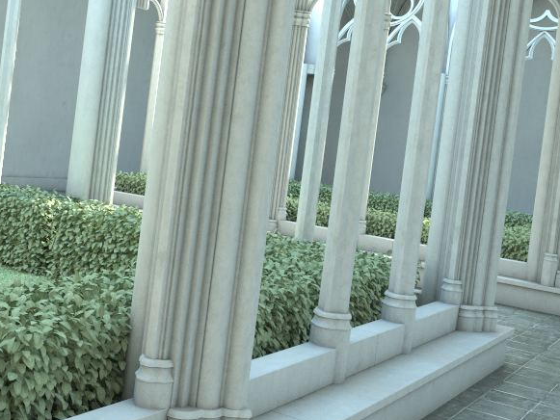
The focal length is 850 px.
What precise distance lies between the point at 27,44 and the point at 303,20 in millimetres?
8575

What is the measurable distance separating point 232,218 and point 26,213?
5967 millimetres

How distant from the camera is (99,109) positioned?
1007 cm

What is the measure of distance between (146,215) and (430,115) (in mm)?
3157

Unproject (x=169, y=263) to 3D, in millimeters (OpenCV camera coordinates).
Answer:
(-500, 241, 3843)

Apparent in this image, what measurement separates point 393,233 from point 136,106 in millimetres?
11901

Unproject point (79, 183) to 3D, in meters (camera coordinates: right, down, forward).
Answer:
(-2.39, -0.31, 10.02)

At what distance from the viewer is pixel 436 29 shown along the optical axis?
258 inches

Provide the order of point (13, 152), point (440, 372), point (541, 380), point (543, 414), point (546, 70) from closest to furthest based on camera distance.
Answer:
point (440, 372)
point (543, 414)
point (541, 380)
point (13, 152)
point (546, 70)

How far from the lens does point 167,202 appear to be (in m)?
3.82

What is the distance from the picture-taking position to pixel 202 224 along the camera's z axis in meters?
3.87

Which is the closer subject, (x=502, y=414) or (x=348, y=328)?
(x=348, y=328)

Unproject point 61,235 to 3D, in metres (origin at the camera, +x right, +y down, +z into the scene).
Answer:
(-2.36, 0.28, 9.09)

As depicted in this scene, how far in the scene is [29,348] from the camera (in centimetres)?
365

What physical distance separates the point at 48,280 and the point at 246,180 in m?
5.76

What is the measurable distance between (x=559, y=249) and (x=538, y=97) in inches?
538

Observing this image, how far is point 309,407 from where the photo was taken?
4.99 m

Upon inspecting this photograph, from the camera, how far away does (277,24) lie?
12.7ft

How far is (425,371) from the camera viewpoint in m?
6.26

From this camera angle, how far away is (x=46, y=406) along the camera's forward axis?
153 inches

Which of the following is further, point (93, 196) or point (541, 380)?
point (93, 196)

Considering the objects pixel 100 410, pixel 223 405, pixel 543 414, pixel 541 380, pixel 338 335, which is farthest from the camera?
pixel 541 380

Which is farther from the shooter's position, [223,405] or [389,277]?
[389,277]
